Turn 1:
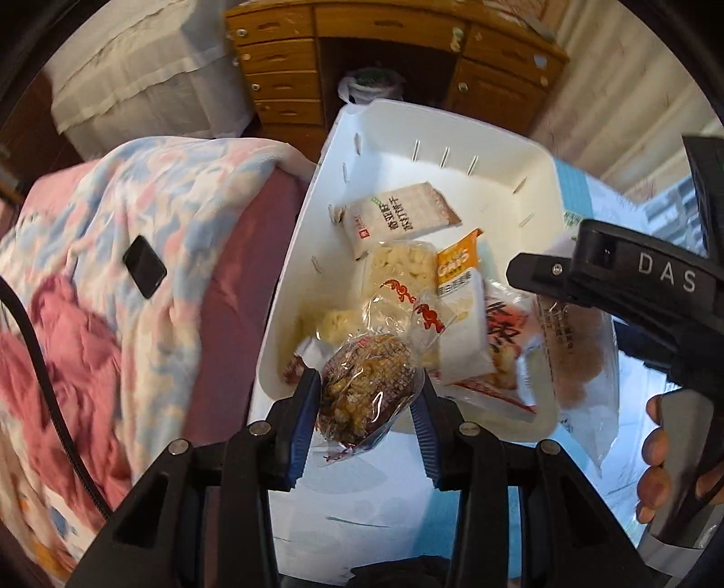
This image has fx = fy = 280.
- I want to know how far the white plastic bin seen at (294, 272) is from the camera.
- Approximately 8.3 inches.
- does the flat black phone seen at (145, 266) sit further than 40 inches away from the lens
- No.
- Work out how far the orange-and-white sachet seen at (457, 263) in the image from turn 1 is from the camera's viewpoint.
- Approximately 8.4 inches.
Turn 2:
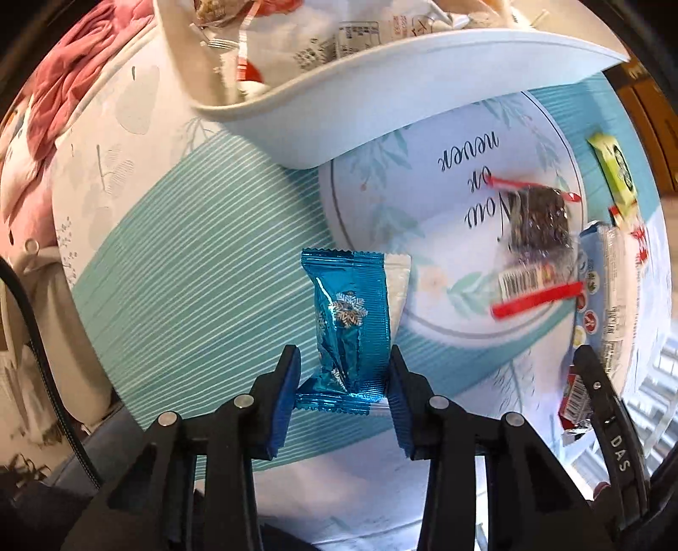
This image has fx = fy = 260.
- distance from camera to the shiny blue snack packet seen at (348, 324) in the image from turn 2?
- Approximately 4.0 inches.
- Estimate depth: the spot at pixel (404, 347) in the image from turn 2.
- Approximately 4.5 inches.
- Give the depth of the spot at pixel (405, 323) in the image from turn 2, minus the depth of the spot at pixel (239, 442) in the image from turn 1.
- 1.7 inches.
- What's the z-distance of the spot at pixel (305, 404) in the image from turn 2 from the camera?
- Approximately 4.0 inches.
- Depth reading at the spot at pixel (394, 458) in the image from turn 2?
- Approximately 4.7 inches.
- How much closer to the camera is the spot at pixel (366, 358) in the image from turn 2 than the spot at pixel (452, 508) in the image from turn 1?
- 4.6 inches.
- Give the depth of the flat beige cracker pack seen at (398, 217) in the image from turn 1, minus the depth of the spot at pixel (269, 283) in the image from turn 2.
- 6.4 inches.
